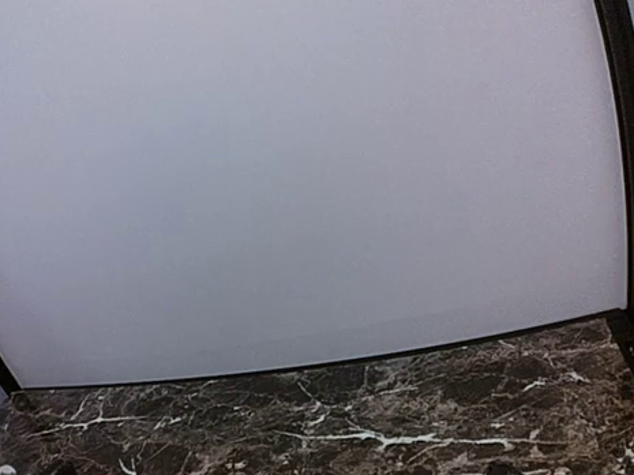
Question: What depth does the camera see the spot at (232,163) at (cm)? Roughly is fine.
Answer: 56 centimeters.

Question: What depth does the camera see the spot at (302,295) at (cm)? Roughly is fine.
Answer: 62 centimeters.

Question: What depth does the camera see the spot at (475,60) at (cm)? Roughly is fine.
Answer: 46 centimeters.

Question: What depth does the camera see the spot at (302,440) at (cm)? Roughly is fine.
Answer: 50 centimeters.

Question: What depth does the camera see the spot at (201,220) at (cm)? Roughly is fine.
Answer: 60 centimeters.

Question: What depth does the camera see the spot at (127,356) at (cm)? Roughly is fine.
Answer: 74 centimeters.

